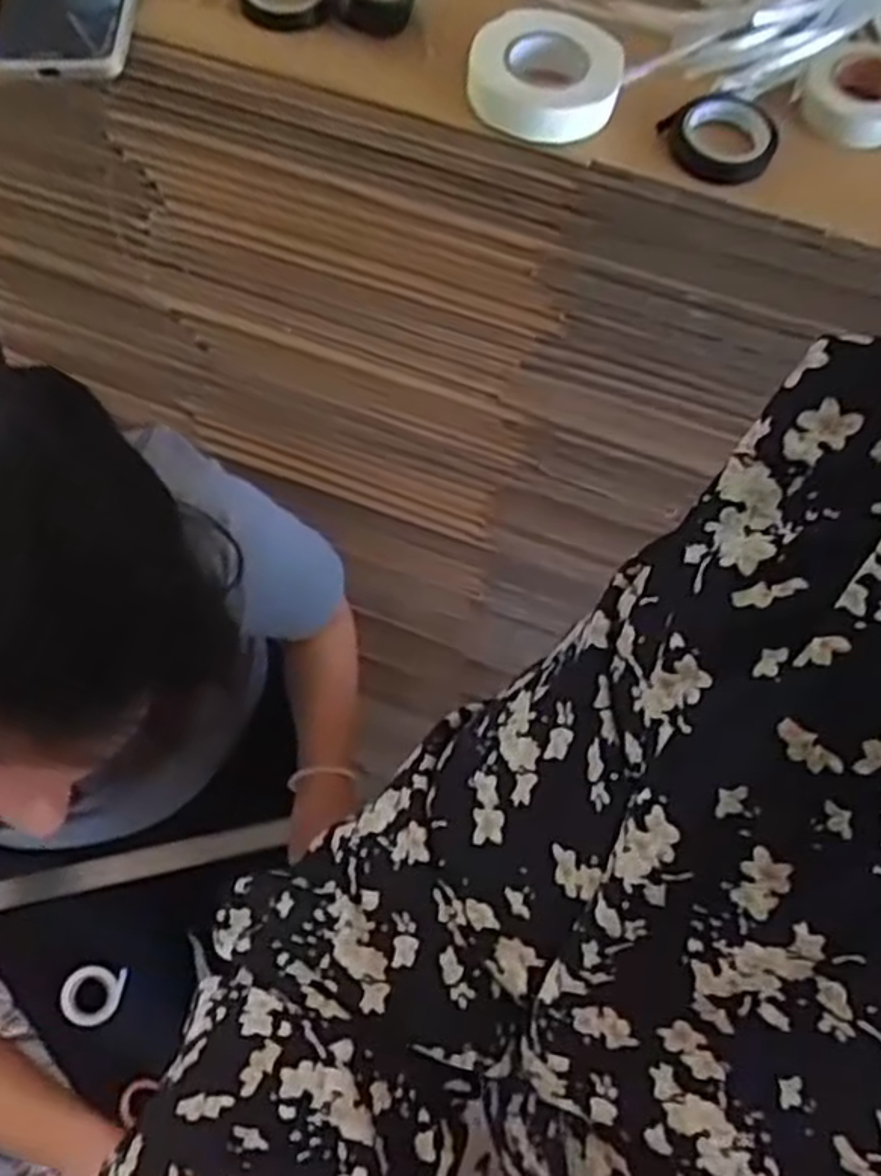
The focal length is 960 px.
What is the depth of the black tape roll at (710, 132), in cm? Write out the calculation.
Edge pixels: (658, 135), (779, 135)
True size ≈ 6.2 cm
Size in pixels = 779 - 658 = 121 px
Depth = focal length × true size / size in pixels = 960 × 6.2 / 121 = 49.2 cm
